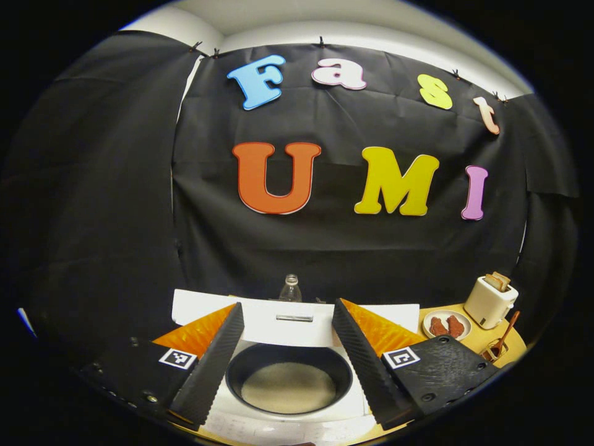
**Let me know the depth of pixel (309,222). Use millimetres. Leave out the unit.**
710

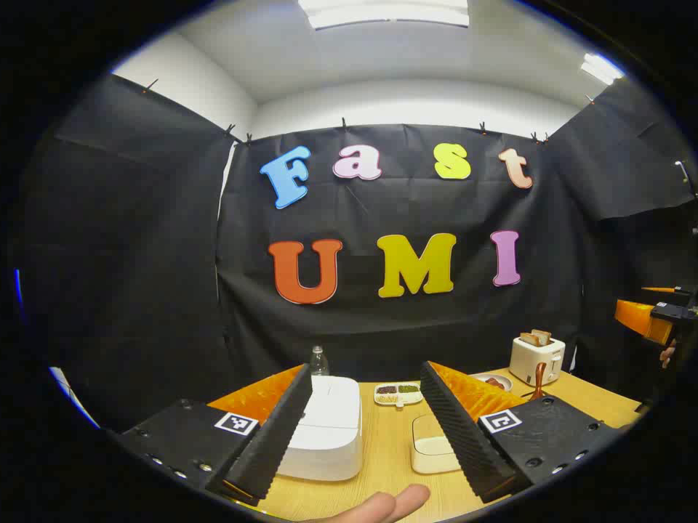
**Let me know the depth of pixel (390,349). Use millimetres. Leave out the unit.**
897

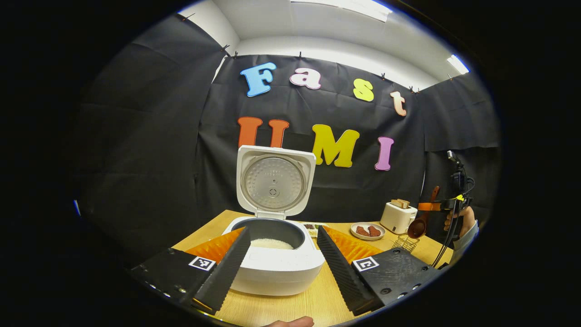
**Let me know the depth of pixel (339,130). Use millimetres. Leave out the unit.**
862

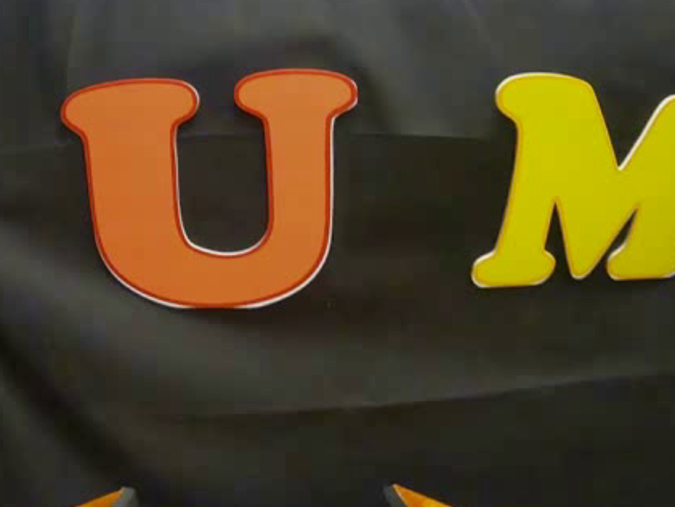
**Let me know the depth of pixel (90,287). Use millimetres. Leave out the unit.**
527

